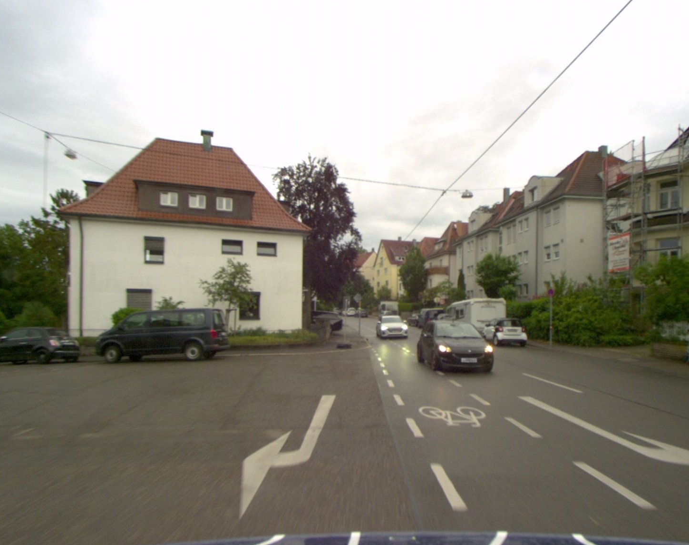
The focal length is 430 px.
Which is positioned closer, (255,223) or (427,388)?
(427,388)

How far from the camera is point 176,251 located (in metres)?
23.8

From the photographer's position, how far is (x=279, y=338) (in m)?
22.7

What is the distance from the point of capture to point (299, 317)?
25821mm

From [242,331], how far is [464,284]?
2997 centimetres

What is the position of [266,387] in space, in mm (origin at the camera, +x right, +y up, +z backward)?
(-1788, -2657, -9776)

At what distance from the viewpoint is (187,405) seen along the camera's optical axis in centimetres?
805

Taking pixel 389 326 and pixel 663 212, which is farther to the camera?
pixel 389 326

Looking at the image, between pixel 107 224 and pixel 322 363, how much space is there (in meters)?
15.5

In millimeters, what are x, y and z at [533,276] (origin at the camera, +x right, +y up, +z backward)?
(15877, -394, -35982)

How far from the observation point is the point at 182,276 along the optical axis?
23.8 meters

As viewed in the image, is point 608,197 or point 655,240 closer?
point 655,240

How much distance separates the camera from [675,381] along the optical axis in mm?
11879

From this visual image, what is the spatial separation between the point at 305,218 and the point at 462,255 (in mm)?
28264

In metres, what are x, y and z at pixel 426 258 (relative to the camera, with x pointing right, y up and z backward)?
(12.72, 2.00, -66.40)

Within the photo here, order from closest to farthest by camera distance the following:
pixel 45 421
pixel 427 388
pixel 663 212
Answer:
pixel 45 421 → pixel 427 388 → pixel 663 212

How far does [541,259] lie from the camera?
3499 centimetres

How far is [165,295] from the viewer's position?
76.7 feet

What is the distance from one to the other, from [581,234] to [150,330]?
29.9 meters

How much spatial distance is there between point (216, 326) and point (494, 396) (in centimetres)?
1096

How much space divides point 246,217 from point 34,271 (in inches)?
563

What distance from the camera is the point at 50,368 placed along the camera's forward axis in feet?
51.8

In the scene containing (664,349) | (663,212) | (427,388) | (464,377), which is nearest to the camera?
(427,388)
